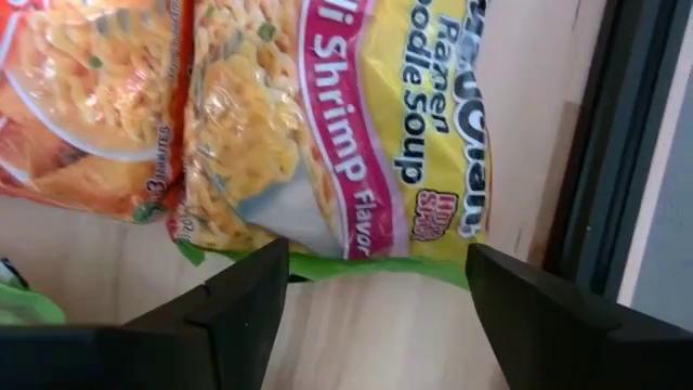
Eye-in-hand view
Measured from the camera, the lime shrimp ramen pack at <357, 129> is 10.2 centimeters away.
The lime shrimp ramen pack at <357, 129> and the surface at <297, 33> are 3.2 centimeters apart.
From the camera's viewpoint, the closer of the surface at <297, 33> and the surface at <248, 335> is the surface at <248, 335>.
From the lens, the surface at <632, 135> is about 13.5 centimeters away.
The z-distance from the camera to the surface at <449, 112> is 10.4 centimeters.
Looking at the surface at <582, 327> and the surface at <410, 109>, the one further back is the surface at <410, 109>.
